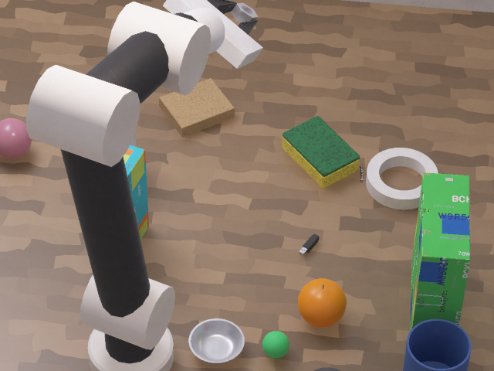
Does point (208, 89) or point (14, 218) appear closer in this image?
point (14, 218)

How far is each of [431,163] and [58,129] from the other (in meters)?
0.90

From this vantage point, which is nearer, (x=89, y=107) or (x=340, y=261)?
(x=89, y=107)

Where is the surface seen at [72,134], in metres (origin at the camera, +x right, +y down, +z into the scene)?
(-0.203, -0.059, 1.937)

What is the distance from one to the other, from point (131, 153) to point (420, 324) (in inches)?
19.70

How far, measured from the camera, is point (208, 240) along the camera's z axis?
259.5 centimetres

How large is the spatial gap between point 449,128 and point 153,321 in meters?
0.71

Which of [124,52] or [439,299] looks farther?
[439,299]

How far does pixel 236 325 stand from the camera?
2.45 m

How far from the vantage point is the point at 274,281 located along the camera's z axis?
254.0cm

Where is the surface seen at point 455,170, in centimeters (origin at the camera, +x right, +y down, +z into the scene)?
(33.9, -2.5, 270.3)

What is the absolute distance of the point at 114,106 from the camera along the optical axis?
1923 mm

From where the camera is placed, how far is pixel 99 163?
2.00 meters

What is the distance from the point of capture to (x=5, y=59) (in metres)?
2.87

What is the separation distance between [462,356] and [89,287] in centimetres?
54.4

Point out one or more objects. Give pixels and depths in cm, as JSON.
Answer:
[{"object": "plug", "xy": [309, 244], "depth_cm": 257.6}, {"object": "bowl", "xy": [216, 341], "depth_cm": 245.6}]

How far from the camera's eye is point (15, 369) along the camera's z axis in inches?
95.34

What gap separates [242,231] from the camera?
2.61 metres
